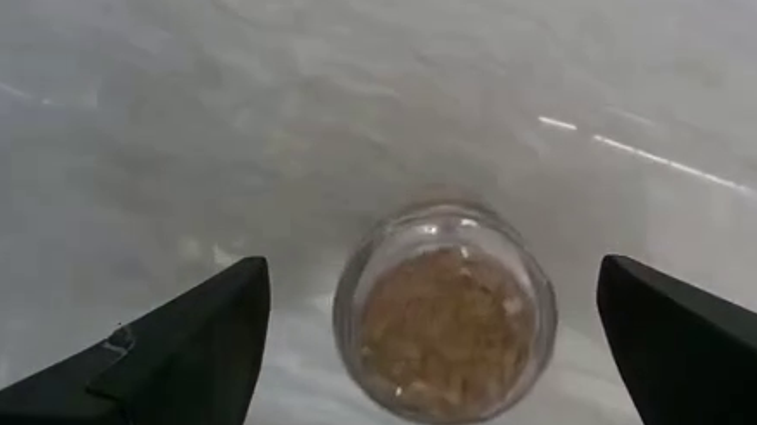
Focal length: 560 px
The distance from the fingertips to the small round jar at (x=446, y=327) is 0.011 m.
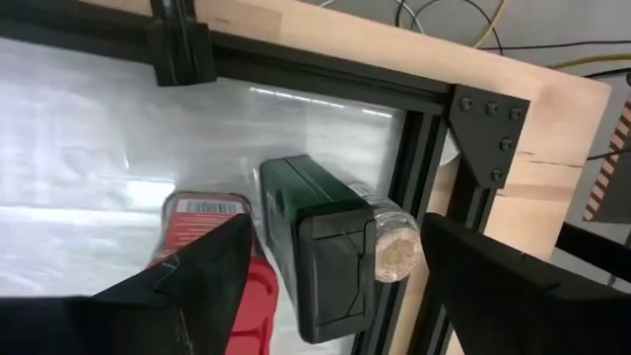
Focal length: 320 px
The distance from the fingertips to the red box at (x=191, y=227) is 0.070 m.
